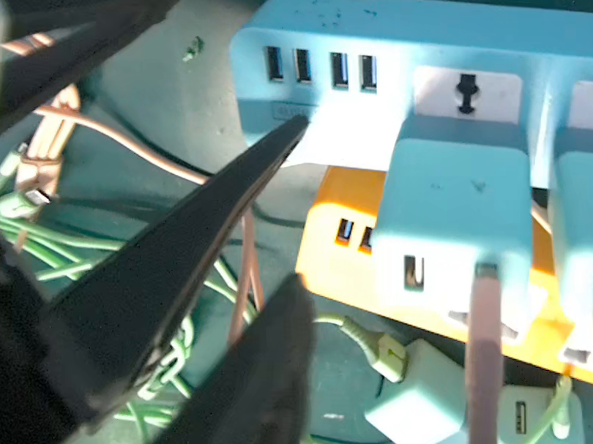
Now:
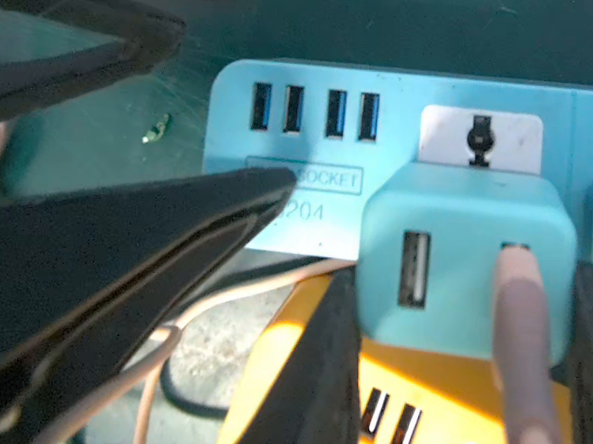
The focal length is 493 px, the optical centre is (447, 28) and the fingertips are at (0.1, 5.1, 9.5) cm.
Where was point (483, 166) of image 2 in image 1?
[469, 113]
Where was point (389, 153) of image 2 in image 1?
[390, 102]
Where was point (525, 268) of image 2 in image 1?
[489, 293]
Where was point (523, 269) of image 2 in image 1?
[488, 295]
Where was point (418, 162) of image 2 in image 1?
[414, 118]
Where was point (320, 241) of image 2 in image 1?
[340, 156]
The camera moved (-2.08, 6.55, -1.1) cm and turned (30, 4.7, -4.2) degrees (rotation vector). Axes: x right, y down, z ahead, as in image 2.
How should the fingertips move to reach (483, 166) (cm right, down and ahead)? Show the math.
In image 1: (469, 113)
Lens distortion: small
Without the rotation = (469, 113) rotated by (-30, -4.7, 4.2) degrees = (408, 439)
Parallax in y = 439 - 166 = 273 px
Pixels from centre = 439 - 28 = 411 px
Depth = (focal length * move down - pixels from centre * move ahead) / parallax = (493 * 6.55 - 411 * (-1.1)) / 273 = (3229.15 - (-452.1)) / 273 = 3681.25 / 273 = 13.5 cm
Right of the camera: about 1.0 cm
Down from the camera: about 3.5 cm
From the fingertips = (right, down, depth) - fingertips = (1.0, 3.5, 13.5) - (0.1, 5.1, 9.5) = (0.9, -1.6, 4.0) cm
Between the fingers? no
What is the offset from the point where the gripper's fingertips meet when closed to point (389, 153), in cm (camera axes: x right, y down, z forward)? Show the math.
In image 1: (390, 102)
Lens distortion: small
Without the rotation = (390, 102) rotated by (-30, -4.7, 4.2) degrees = (309, 416)
Parallax in y = 416 - 153 = 263 px
Pixels from centre = 416 - 28 = 388 px
Depth = (focal length * move down - pixels from centre * move ahead) / parallax = (493 * 6.55 - 388 * (-1.1)) / 263 = (3229.15 - (-426.8)) / 263 = 3655.95 / 263 = 13.9 cm
Right of the camera: about -1.6 cm
Down from the camera: about 3.3 cm
From the fingertips = (right, down, depth) - fingertips = (-1.6, 3.3, 13.9) - (0.1, 5.1, 9.5) = (-1.7, -1.8, 4.4) cm
Between the fingers? no
